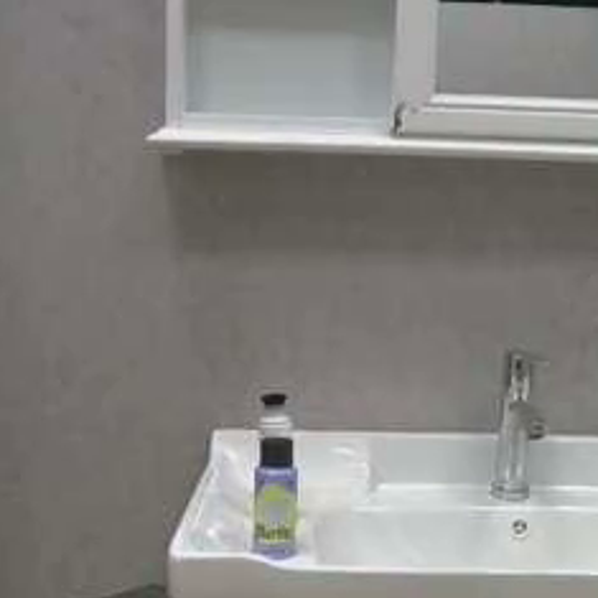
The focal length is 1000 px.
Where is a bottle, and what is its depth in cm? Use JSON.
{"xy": [276, 512], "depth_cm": 101.8}
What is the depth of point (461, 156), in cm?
122.6
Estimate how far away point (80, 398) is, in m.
1.349
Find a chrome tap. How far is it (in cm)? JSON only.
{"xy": [517, 416], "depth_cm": 128.8}
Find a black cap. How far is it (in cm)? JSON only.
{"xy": [276, 449], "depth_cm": 101.1}
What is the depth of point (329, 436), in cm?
135.4
